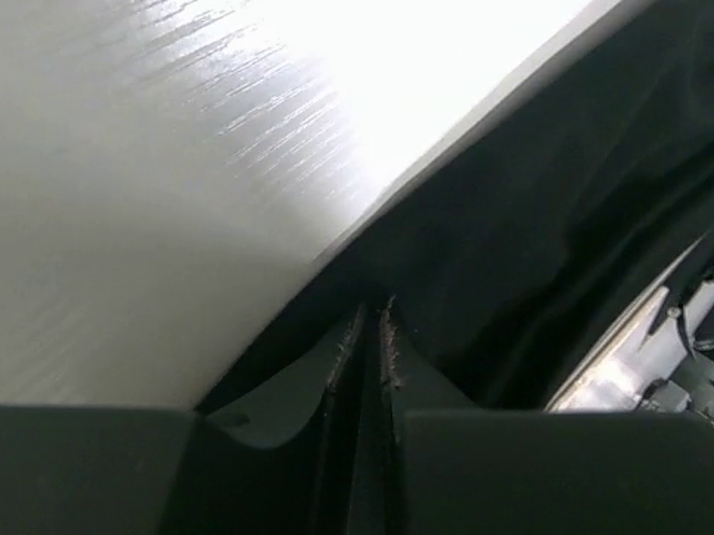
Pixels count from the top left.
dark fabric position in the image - x=571, y=165
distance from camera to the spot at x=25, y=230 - 3.2 in
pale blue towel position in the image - not found
